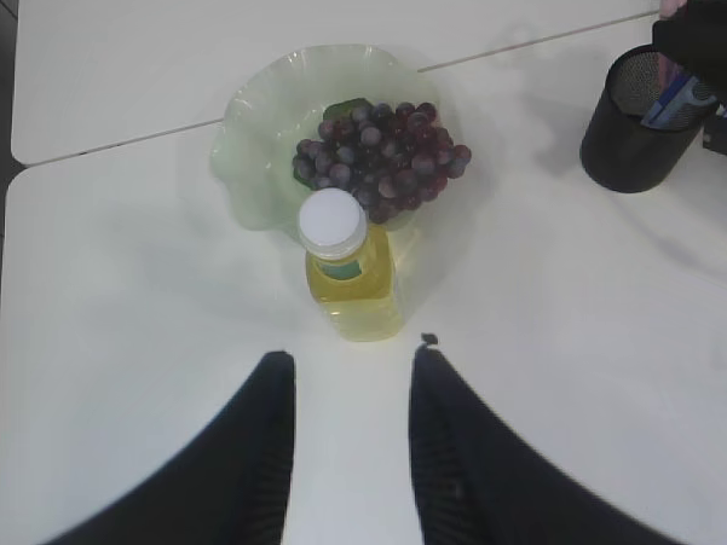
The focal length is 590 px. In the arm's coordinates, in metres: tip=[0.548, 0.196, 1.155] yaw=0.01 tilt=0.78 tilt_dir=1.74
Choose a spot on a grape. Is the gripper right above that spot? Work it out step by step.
Grape: pixel (384, 158)
Where the gripper would land: (417, 472)
Error right in the picture ~ -0.017 m
Error up in the picture ~ 0.249 m
Picture right, in the arm's axes = (cos(yaw), sin(yaw)) = (cos(0.01), sin(0.01)) = (1.000, 0.010)
Picture up, in the arm's axes = (-sin(yaw), cos(yaw)) = (-0.010, 1.000)
Move = error right * picture right + error up * picture up = -0.017 * (1.000, 0.010) + 0.249 * (-0.010, 1.000) = (-0.019, 0.249) m
Target = tip + move = (0.548, 0.196) + (-0.019, 0.249) = (0.529, 0.445) m
Distance to move = sqrt((-0.019)**2 + 0.249**2) = 0.250 m
Lined up (within 0.02 m)? 0.250 >= 0.02, so no
